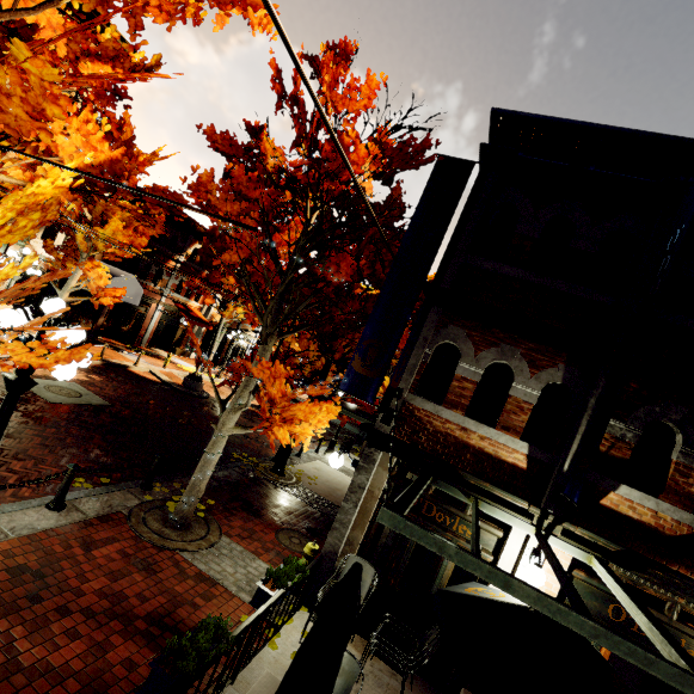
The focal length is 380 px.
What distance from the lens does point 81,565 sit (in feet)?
19.2

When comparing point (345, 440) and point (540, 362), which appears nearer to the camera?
point (540, 362)

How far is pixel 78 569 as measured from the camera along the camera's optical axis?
227 inches

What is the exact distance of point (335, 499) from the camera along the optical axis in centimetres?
1284

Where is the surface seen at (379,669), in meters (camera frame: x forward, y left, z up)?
(6.06, -0.54, -5.27)

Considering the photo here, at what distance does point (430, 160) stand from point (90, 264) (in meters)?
17.3

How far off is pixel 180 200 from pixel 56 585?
5.66m

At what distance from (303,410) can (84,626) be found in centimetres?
401

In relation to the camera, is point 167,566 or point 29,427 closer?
point 167,566

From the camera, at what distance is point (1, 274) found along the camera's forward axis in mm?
4448

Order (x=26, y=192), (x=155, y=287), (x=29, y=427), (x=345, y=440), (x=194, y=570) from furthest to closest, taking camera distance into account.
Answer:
1. (x=155, y=287)
2. (x=345, y=440)
3. (x=29, y=427)
4. (x=194, y=570)
5. (x=26, y=192)

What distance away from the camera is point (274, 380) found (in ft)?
21.1

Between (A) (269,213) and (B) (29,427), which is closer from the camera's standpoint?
(A) (269,213)

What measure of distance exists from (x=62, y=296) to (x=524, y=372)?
18.6 metres

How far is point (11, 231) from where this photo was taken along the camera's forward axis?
12.8 feet

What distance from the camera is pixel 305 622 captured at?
6465 mm

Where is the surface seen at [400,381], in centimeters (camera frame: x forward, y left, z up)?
(698, -101, -64)

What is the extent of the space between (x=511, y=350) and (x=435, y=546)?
161 inches

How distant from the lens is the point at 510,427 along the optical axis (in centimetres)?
639

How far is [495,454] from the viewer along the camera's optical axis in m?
6.39

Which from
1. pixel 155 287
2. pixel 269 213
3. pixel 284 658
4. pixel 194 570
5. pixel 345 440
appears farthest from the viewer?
pixel 155 287

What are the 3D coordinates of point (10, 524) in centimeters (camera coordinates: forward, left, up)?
(607, 524, -278)

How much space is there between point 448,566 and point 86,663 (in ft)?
17.1
